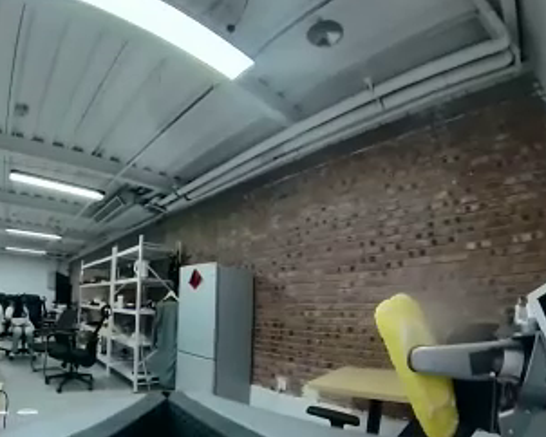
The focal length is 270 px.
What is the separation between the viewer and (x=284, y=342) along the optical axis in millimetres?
2391

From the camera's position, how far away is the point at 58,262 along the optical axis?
436.4cm

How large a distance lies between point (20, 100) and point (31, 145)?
2.264 feet

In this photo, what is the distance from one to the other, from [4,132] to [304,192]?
3.12 meters

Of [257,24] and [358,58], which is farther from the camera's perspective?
[358,58]

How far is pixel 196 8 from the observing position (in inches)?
57.62

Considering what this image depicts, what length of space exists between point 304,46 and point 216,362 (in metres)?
2.52

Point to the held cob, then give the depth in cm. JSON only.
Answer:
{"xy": [405, 327], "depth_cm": 27.7}

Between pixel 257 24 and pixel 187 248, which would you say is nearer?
pixel 257 24

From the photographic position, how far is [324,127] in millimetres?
2280

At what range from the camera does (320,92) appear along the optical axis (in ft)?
7.97

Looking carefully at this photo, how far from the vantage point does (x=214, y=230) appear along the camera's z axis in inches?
126.24

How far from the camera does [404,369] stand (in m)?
0.27

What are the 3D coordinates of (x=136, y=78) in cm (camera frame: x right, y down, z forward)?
(-97.3, -115.2, 187.4)

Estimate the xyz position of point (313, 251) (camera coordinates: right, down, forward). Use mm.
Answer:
(355, 283, 2468)

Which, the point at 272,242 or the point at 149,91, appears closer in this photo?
the point at 149,91

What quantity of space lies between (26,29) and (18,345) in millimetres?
4455

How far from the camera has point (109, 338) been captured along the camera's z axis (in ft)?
9.98
